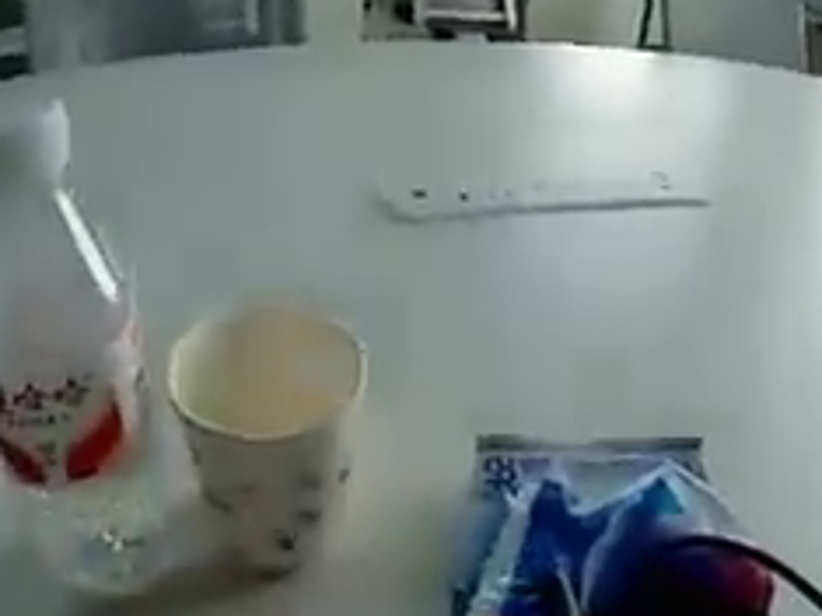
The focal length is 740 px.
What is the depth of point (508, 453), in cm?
30.2
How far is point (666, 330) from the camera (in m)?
0.426
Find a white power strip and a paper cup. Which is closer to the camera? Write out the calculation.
White power strip: pixel (417, 201), depth ≈ 53.4 cm
Paper cup: pixel (271, 376), depth ≈ 26.8 cm
Depths: 26.8 < 53.4
Closer to the camera: paper cup
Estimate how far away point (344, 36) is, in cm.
288.3
